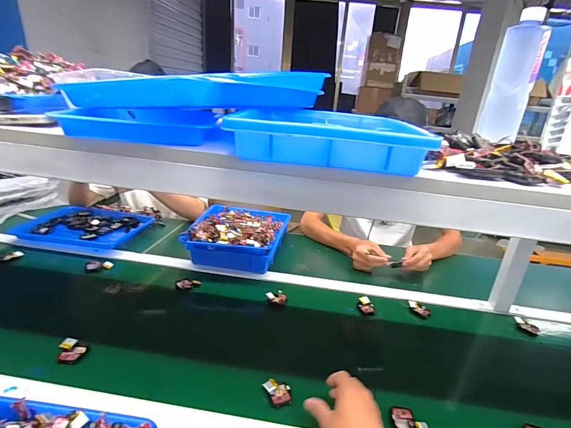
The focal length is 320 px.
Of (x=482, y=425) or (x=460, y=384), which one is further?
(x=460, y=384)

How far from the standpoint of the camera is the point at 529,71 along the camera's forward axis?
494mm

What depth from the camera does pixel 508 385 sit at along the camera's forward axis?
810mm

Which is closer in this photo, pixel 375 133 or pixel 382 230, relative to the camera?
pixel 375 133

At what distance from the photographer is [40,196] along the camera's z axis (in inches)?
47.00

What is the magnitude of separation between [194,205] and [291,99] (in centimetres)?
72.4

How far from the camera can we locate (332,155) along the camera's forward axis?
0.331 meters

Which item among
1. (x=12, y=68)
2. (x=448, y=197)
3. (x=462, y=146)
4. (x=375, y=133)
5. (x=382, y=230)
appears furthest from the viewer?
(x=382, y=230)

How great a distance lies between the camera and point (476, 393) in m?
0.856

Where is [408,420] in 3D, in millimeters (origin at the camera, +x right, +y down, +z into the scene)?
(199, 332, 500)

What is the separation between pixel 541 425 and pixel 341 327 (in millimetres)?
699

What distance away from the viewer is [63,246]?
3.016 ft

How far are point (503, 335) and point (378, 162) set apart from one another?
28.66 inches

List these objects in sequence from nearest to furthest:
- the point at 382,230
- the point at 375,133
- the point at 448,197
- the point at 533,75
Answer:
the point at 375,133
the point at 448,197
the point at 533,75
the point at 382,230

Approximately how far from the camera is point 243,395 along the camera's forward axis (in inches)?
21.63

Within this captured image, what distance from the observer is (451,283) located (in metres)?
1.040

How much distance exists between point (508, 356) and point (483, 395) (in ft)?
0.446

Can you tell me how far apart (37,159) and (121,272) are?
633 millimetres

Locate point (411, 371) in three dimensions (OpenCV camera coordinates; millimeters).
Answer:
(420, 521, 1031)

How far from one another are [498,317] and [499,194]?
1.930 feet

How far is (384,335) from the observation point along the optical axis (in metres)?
1.127

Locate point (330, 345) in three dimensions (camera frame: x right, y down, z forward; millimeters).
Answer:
(156, 452, 1089)

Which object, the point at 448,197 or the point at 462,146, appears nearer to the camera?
the point at 448,197
